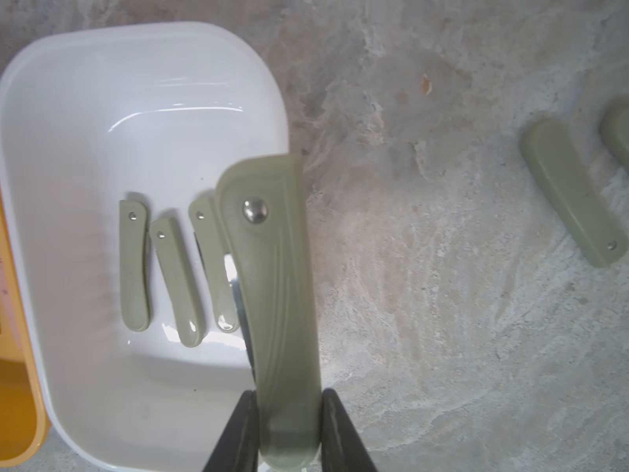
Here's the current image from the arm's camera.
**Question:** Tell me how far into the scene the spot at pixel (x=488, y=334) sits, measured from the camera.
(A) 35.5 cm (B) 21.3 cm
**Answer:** (B)

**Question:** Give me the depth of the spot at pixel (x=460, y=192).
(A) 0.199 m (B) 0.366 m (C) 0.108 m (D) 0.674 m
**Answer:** (A)

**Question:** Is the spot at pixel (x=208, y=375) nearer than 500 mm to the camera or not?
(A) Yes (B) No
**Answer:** (A)

